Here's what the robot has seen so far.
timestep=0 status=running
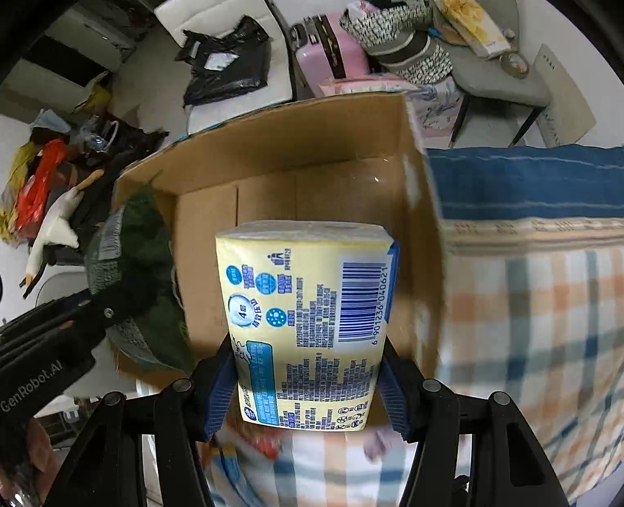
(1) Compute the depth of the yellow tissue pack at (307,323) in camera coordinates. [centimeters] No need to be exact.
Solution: 8 centimeters.
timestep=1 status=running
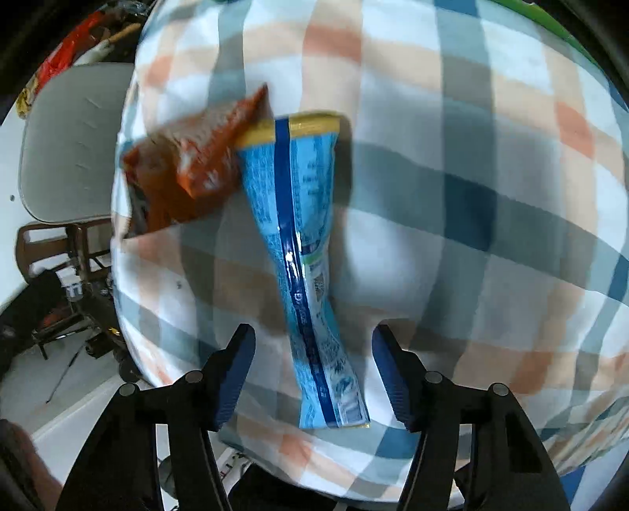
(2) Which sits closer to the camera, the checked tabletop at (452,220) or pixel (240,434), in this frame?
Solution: The checked tabletop at (452,220).
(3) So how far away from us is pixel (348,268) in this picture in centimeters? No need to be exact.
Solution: 11 centimeters.
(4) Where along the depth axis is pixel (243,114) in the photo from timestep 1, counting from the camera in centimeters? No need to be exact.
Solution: 10 centimeters.
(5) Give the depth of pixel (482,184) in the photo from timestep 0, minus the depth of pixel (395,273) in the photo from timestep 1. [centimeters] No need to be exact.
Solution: 13 centimeters.
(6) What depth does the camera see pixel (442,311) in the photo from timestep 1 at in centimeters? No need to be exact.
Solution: 10 centimeters.
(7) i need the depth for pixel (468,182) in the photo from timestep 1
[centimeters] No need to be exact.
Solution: 9 centimeters.
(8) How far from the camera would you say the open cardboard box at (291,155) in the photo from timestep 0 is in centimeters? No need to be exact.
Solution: 27 centimeters.
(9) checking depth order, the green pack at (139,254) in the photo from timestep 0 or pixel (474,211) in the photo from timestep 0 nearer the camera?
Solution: The green pack at (139,254) in the photo from timestep 0.
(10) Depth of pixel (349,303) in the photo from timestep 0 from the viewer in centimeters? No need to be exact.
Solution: 8 centimeters.
